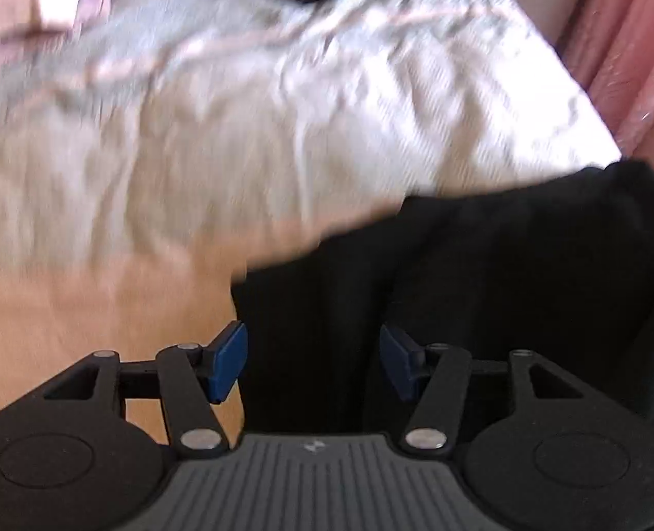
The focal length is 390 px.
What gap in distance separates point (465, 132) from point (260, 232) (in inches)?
7.45

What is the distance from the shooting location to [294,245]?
0.870 ft

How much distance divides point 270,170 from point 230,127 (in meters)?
0.06

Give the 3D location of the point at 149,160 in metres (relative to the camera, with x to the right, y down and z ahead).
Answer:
(-0.163, -0.095, 0.312)

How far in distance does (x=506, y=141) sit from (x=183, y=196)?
0.900ft

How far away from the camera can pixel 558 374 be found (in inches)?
3.12

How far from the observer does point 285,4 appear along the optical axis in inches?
15.93

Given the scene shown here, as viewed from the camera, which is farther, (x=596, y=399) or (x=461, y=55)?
(x=461, y=55)

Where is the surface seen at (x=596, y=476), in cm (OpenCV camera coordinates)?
(4.5, 3.6, 4.4)

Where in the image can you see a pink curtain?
(645,11)

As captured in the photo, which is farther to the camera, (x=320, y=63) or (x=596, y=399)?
(x=320, y=63)

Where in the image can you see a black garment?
(500,279)

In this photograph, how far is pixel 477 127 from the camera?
29.3cm

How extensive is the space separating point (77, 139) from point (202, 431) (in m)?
0.42

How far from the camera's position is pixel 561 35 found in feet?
2.53

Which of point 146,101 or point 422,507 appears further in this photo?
point 146,101

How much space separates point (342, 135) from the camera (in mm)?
295

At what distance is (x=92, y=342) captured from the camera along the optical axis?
26.7 centimetres

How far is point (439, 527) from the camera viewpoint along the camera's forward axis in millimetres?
43
